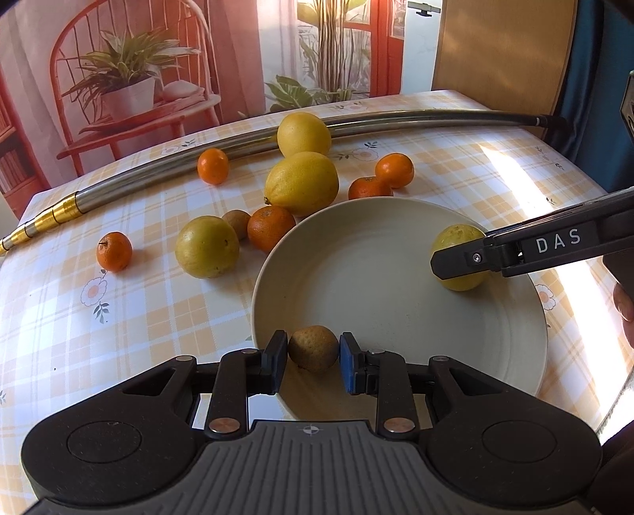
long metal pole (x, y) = column 396, row 121
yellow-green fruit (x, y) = column 207, row 247
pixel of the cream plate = column 377, row 277
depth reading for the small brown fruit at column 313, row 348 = 139 millimetres.
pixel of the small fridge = No small fridge visible.
